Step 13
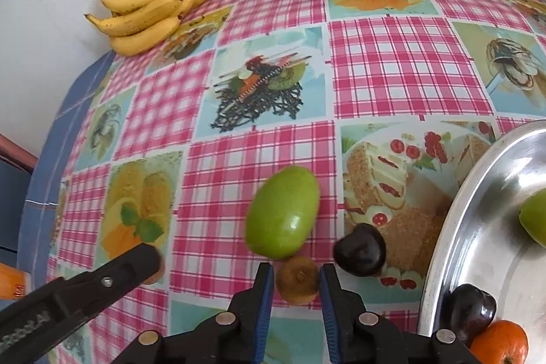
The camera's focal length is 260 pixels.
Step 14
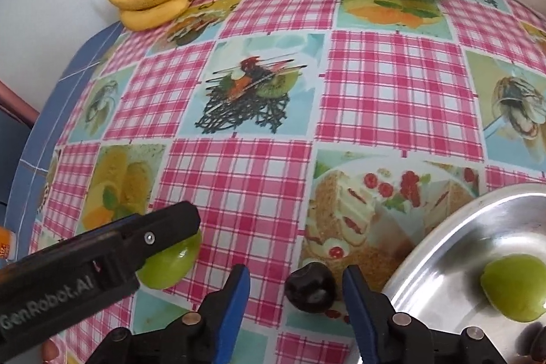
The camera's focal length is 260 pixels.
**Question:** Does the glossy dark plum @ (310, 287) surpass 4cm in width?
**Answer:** no

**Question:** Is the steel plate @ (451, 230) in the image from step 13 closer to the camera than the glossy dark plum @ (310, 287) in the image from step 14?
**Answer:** yes

